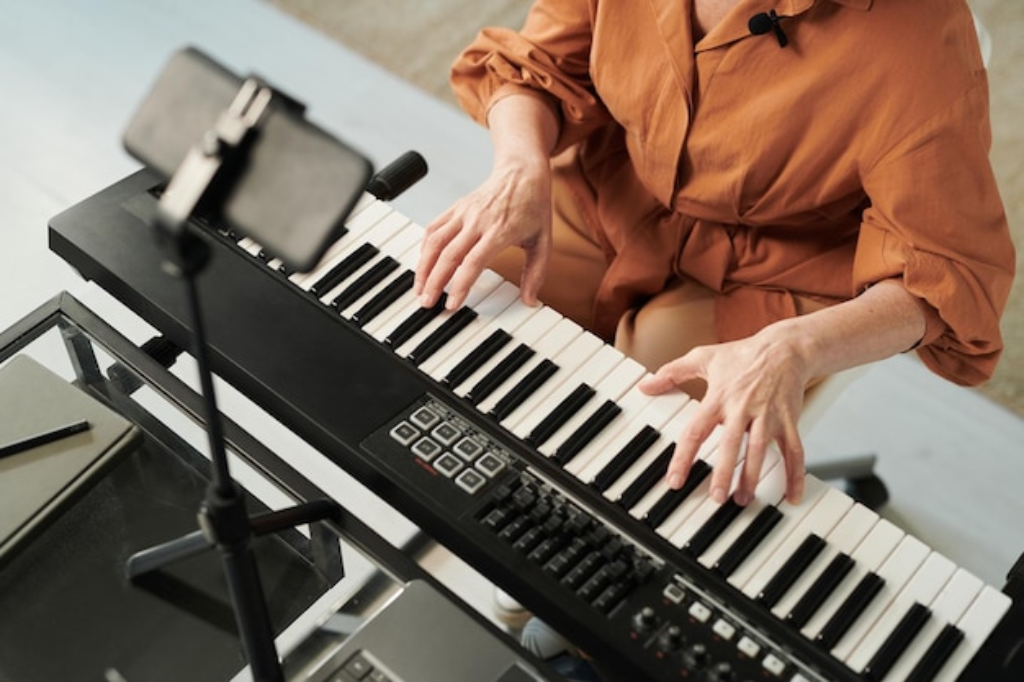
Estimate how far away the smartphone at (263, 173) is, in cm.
92.5
